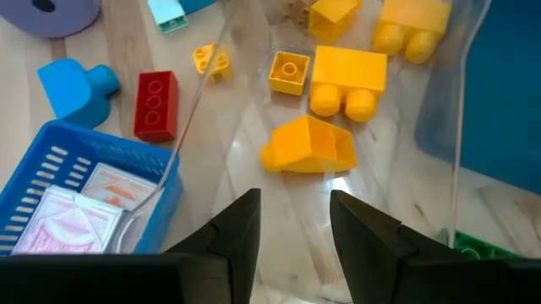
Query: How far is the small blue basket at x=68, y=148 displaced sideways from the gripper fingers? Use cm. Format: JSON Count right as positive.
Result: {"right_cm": -17.8}
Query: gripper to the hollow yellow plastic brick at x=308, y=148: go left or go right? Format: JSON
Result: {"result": "right"}
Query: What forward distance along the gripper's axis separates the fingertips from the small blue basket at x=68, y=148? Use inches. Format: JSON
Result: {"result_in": 4.6}
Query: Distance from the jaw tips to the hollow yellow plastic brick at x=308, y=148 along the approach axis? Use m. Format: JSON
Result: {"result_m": 0.087}
